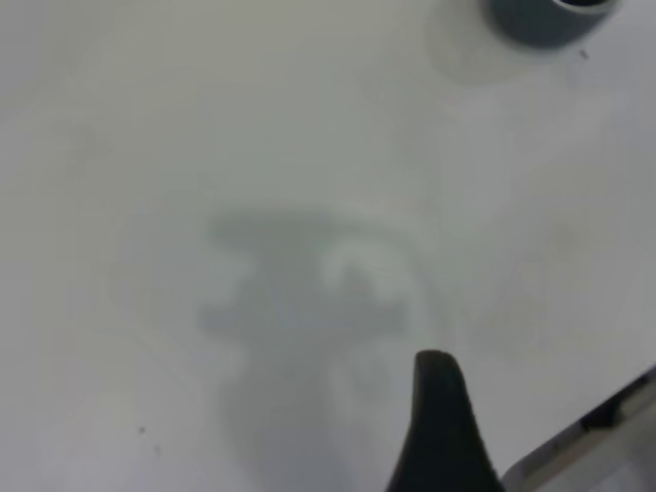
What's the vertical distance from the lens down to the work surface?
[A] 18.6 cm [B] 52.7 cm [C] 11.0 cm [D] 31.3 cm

[B]

